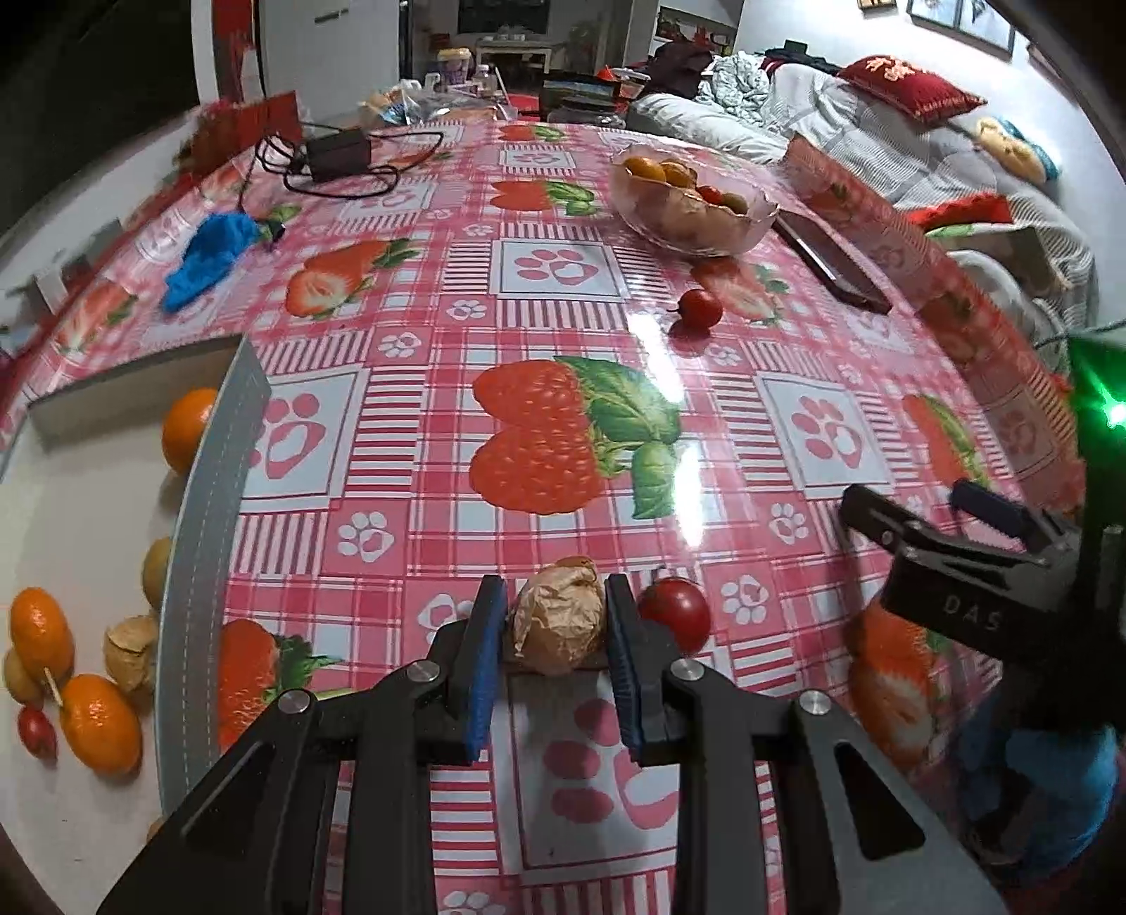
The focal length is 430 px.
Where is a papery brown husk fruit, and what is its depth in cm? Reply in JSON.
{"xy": [559, 622], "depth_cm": 9.4}
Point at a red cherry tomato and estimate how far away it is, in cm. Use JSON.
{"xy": [675, 612], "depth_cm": 10.9}
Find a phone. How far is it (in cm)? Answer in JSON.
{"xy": [831, 264], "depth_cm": 27.9}
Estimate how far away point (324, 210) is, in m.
0.267
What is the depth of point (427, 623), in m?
0.120
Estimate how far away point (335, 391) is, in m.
0.164
